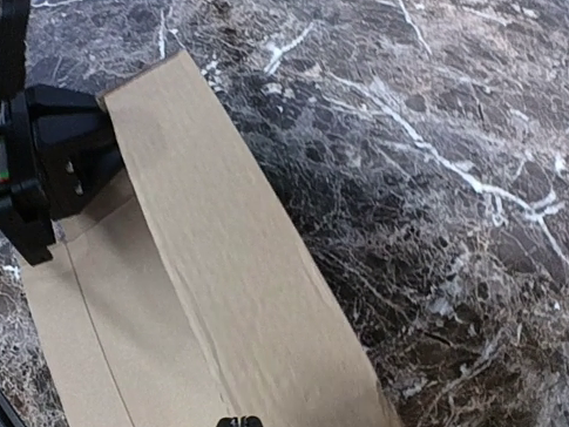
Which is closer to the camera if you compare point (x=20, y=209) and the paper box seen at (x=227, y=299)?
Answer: paper box seen at (x=227, y=299)
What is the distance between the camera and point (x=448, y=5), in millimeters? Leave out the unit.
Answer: 316
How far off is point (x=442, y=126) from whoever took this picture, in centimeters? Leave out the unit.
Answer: 26.8
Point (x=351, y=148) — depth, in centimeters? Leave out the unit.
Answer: 27.4
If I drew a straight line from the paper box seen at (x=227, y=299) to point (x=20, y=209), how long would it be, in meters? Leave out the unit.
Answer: 0.109
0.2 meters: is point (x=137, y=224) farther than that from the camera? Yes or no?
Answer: Yes.
